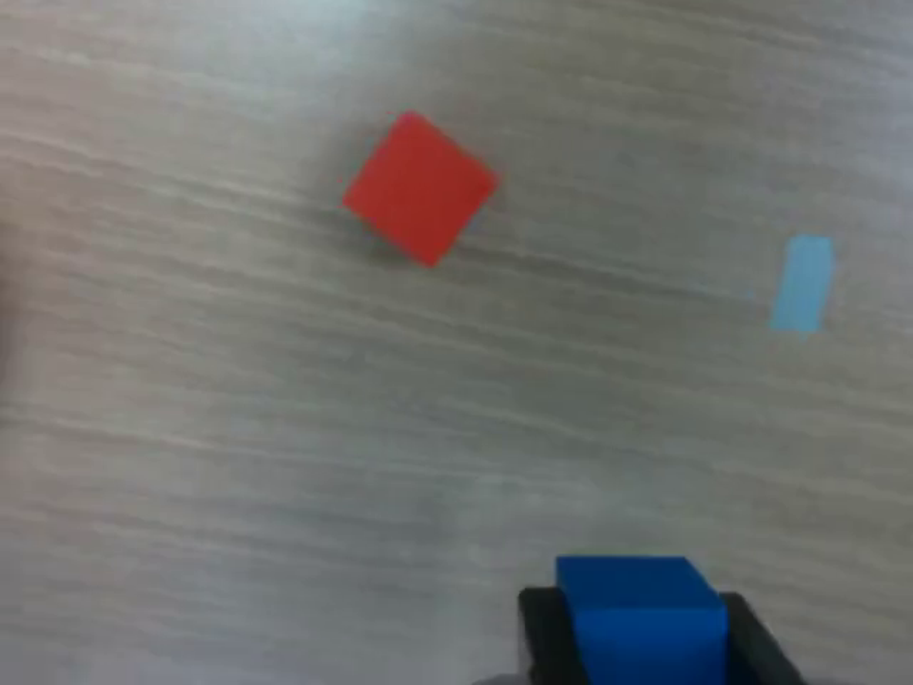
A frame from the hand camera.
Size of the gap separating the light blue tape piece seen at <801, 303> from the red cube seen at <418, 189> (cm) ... 7 centimeters
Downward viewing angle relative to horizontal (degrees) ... 76°
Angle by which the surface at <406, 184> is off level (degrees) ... 1°
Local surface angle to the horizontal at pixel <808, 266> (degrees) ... 0°
